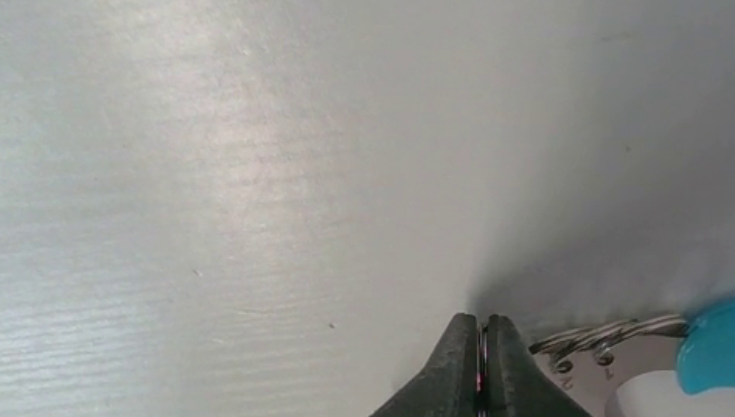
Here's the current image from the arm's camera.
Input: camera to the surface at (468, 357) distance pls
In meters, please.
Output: Approx. 0.12 m
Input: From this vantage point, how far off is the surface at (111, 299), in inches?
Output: Approx. 6 in
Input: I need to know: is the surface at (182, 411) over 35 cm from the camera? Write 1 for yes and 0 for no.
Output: 0
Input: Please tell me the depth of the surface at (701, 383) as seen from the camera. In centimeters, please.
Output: Approx. 15 cm
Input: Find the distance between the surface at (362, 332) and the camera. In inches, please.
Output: Approx. 6 in
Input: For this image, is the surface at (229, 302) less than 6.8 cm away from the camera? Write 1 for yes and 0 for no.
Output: 0
